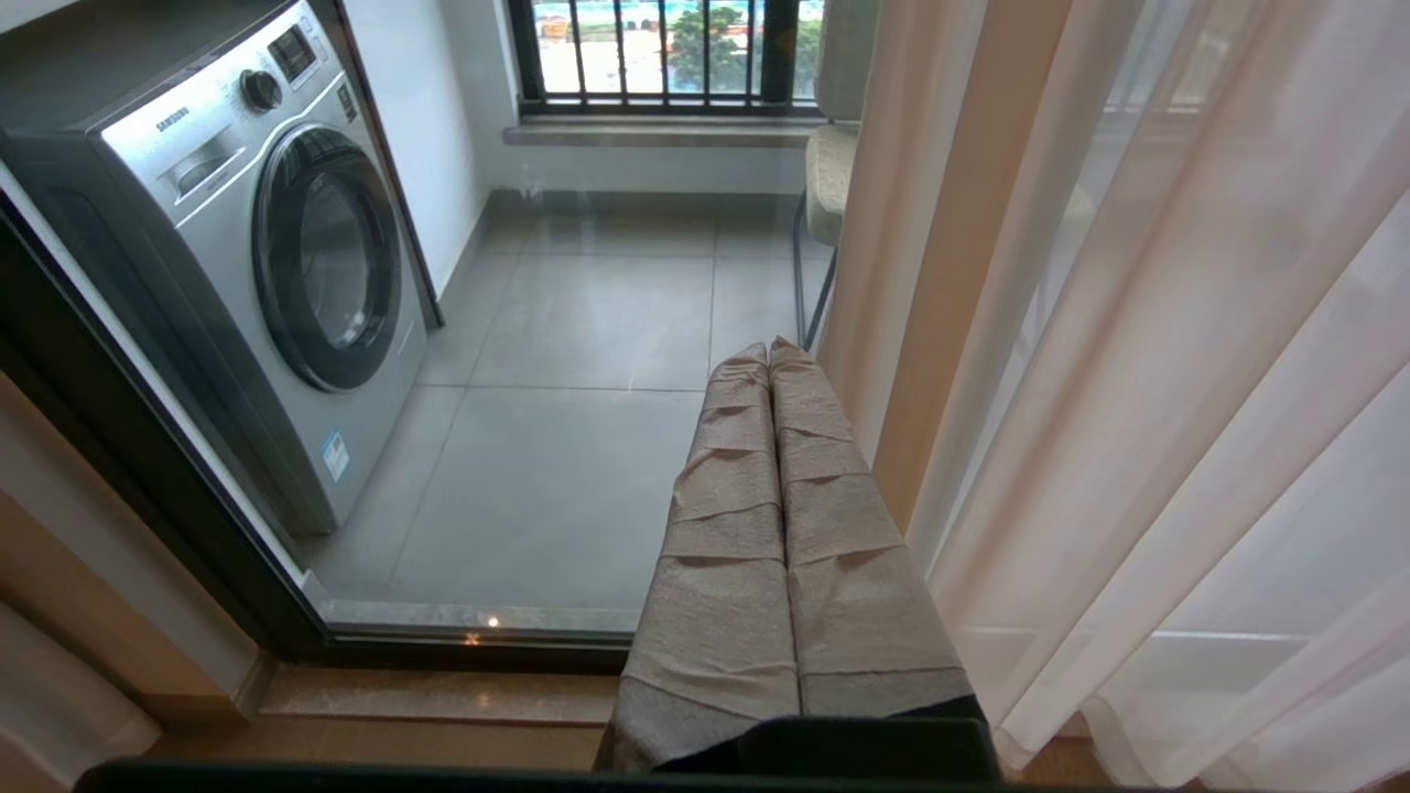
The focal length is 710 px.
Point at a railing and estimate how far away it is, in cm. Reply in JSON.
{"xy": [624, 47], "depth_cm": 190.1}
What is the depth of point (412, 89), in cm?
158.0
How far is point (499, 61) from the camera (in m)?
1.85
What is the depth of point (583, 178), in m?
2.05
